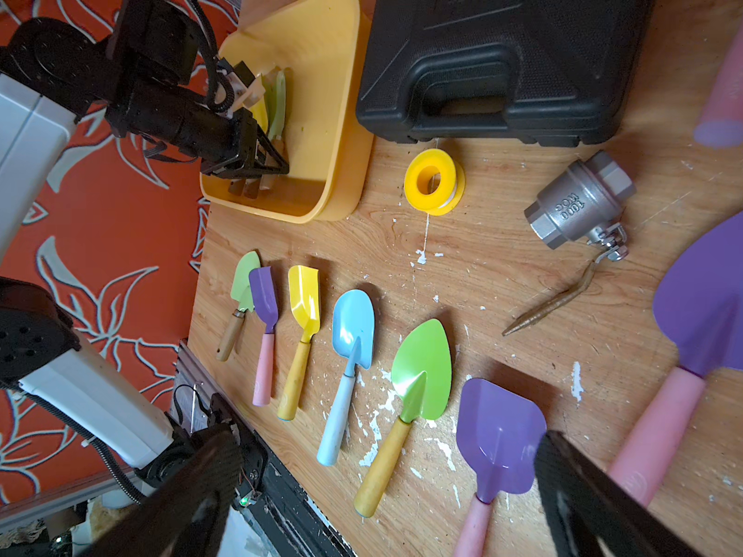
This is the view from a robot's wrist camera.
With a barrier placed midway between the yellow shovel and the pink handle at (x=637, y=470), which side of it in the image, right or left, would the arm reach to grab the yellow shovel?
left

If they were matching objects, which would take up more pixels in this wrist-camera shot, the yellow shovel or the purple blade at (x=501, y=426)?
the purple blade

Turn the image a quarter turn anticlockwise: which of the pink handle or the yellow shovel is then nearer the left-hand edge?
the yellow shovel

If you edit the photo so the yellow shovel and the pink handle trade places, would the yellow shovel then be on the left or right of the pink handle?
right

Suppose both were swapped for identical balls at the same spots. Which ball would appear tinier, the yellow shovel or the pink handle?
the yellow shovel

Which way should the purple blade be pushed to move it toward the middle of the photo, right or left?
left

